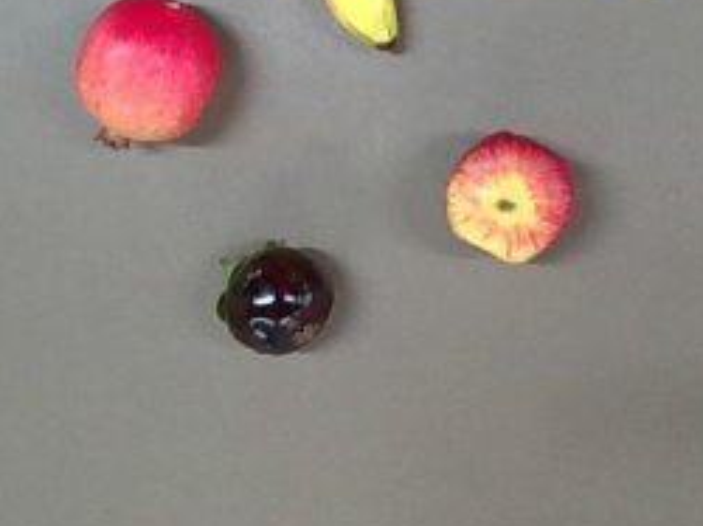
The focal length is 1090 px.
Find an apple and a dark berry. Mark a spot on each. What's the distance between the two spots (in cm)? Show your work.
Apple: at (513, 198), depth: about 56.2 cm
Dark berry: at (274, 305), depth: about 59.4 cm
Offset in the image plane: about 14.0 cm
Depth offset = 59.4 - 56.2 = 3.2 cm
Distance = sqrt(offset in the image plane^2 + depth offset^2) = sqrt(14.0^2 + 3.2^2) = 14.4 cm
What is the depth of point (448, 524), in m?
0.66
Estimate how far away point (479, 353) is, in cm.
63.9
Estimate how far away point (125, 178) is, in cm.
64.0
